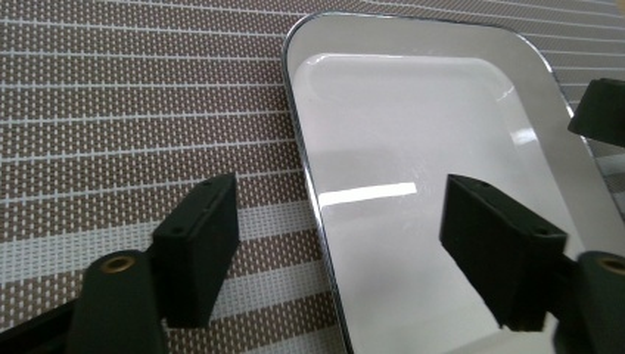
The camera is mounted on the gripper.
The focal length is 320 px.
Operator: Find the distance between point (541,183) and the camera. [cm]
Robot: 16.6 centimetres.
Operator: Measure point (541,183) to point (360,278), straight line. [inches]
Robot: 4.7 inches.
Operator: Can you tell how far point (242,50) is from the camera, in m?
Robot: 0.135 metres.
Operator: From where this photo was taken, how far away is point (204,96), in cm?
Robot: 12.2 centimetres.
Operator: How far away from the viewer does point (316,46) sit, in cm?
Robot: 14.1 centimetres.
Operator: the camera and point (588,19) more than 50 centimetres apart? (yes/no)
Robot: No.
